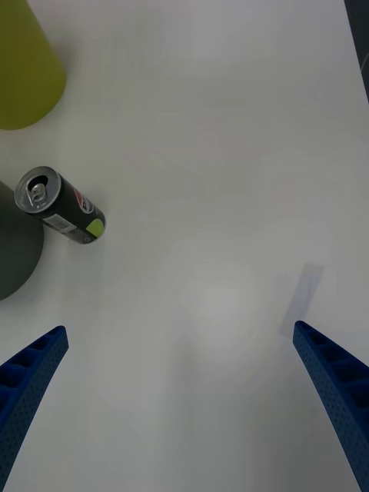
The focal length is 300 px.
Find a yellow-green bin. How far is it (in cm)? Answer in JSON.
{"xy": [30, 75], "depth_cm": 41.8}
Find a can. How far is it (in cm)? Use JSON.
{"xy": [45, 194], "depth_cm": 29.8}
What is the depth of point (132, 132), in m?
0.425
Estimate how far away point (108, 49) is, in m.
0.486
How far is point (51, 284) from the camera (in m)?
0.384
